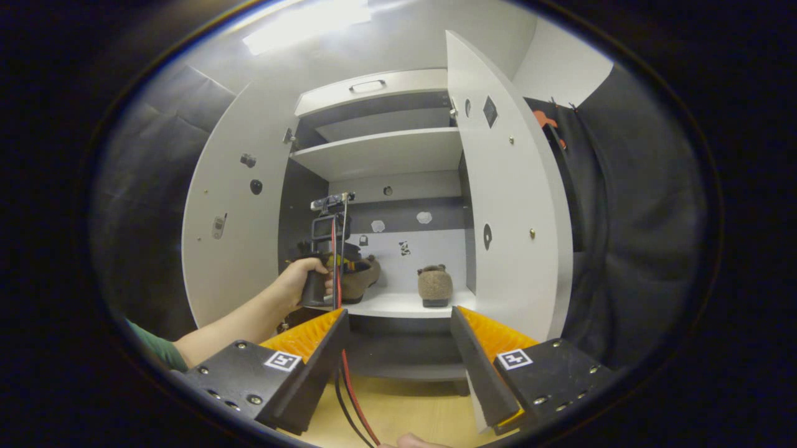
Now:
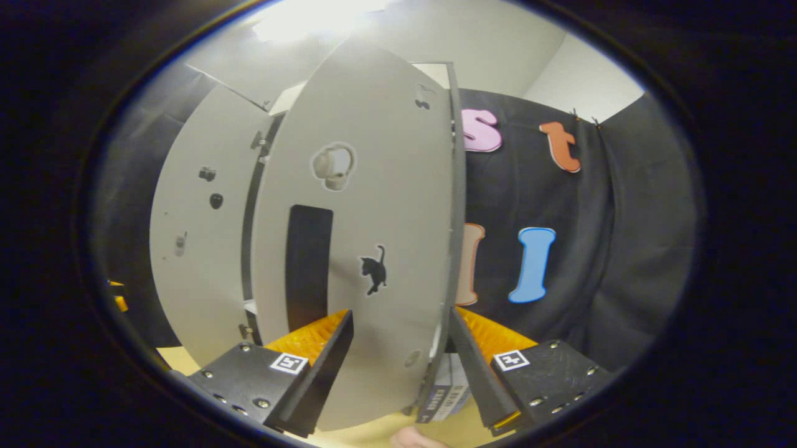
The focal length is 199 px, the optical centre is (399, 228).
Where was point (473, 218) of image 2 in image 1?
hidden
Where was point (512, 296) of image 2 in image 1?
hidden
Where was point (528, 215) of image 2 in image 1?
hidden
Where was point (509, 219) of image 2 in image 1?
hidden
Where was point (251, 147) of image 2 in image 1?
[284, 141]
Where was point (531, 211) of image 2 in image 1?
hidden
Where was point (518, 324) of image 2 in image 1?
hidden
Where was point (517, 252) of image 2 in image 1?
hidden
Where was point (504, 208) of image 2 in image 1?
hidden
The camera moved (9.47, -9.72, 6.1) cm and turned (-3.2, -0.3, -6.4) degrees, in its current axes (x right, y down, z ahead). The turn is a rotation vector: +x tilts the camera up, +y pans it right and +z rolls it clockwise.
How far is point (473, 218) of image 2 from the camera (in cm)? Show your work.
Same point in image 1: hidden, so can't triangulate
Depth by eye ~ 63.6 cm
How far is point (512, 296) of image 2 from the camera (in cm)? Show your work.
Same point in image 1: hidden, so can't triangulate
Depth by eye ~ 60.3 cm
